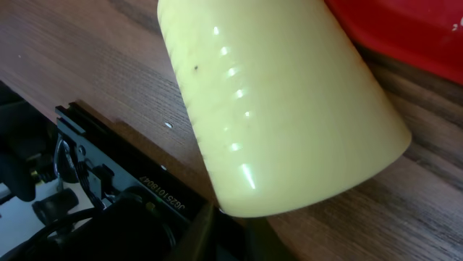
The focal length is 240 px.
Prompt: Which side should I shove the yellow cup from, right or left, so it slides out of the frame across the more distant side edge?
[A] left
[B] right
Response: B

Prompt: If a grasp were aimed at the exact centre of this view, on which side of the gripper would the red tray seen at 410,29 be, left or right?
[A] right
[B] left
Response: A

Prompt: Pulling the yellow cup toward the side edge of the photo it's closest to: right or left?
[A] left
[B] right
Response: B

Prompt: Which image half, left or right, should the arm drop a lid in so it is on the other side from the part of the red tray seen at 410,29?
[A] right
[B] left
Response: B

